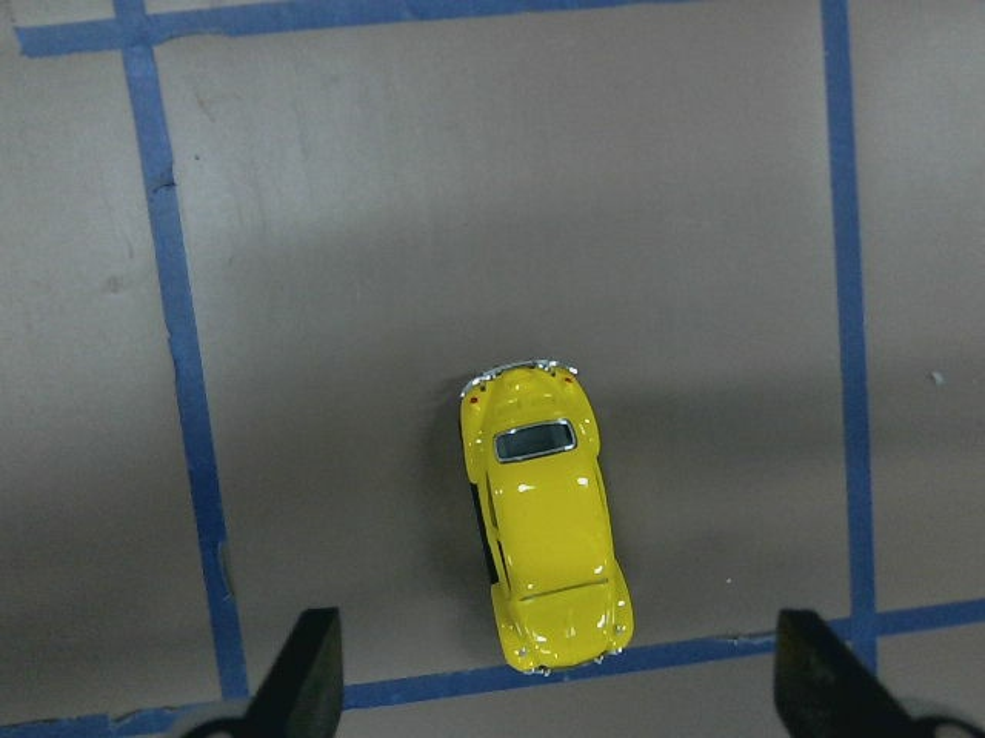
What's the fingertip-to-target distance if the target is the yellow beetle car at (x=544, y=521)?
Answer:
I estimate 6.9 cm.
